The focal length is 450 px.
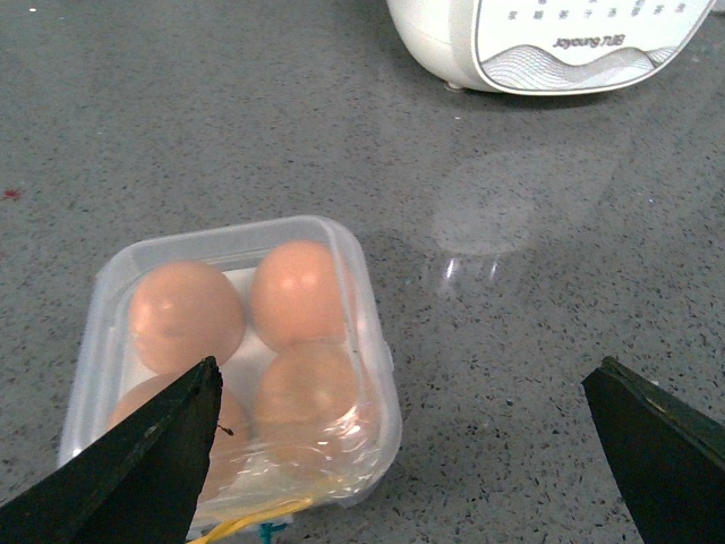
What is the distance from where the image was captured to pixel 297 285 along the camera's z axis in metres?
0.15

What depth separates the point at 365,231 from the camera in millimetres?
248

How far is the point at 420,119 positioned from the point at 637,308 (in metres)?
0.18

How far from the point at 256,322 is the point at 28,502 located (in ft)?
0.32

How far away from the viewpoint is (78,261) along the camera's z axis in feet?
0.76

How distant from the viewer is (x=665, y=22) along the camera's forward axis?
27.1 cm

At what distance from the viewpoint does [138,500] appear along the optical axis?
0.228ft

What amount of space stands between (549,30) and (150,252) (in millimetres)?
253

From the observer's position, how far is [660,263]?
23.8cm

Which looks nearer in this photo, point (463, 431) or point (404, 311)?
point (463, 431)

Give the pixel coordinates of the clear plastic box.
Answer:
(374, 374)

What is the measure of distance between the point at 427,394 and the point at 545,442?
0.05 metres

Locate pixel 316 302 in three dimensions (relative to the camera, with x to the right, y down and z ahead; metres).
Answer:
(-0.015, 0.008, 0.149)

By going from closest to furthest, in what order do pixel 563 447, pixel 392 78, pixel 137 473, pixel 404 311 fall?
pixel 137 473, pixel 563 447, pixel 404 311, pixel 392 78

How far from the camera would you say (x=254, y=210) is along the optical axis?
0.26 m

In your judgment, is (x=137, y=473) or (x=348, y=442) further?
(x=348, y=442)

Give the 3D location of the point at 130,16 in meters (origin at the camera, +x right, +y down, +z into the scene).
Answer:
(-0.213, -0.242, 0.414)

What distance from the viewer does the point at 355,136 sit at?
301 mm
